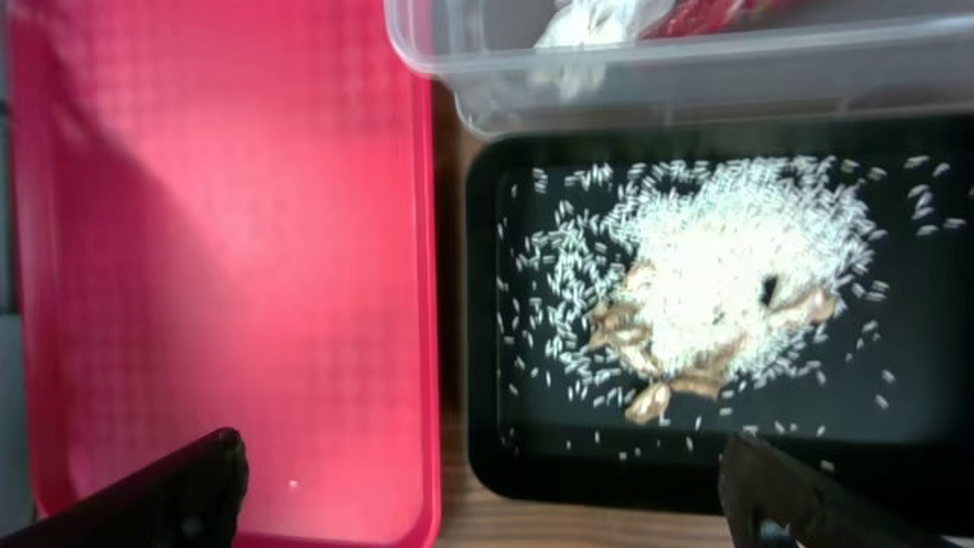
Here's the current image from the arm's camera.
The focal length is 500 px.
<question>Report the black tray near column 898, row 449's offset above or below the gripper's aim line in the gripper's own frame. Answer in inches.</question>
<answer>It's 4.5 in down.</answer>
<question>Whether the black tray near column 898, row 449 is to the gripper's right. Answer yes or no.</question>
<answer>yes</answer>
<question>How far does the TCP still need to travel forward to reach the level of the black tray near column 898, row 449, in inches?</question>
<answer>Still 4.7 in.</answer>
